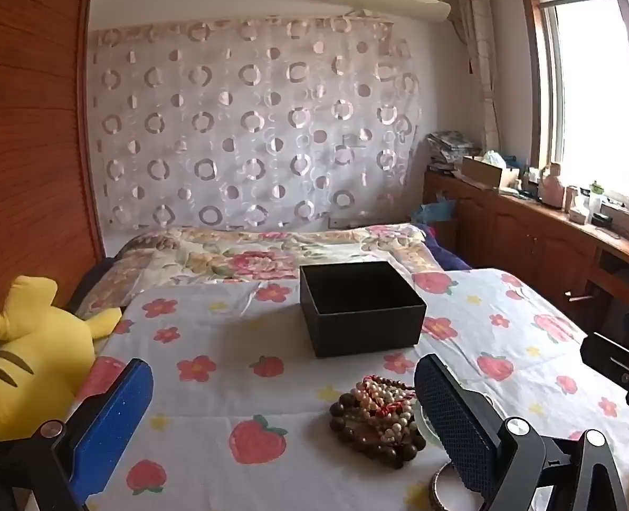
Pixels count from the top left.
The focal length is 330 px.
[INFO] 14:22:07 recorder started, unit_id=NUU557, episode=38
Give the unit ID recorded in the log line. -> NUU557
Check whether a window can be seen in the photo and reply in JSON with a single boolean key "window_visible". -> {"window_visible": true}
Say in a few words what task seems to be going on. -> Probably putting beaded jewellery into a box
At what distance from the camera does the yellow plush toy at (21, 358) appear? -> About 1.3 feet.
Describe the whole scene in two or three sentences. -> A bedroom is seen from behind black gripper fingers, with an open black box and a pile of beaded strings on a white cloth printed with strawberries and flowers. A yellow plush toy sits on the left, and a wooden cabinet holding assorted items runs beneath a bright window on the right. A pale curtain patterned with circles hangs on the back wall.
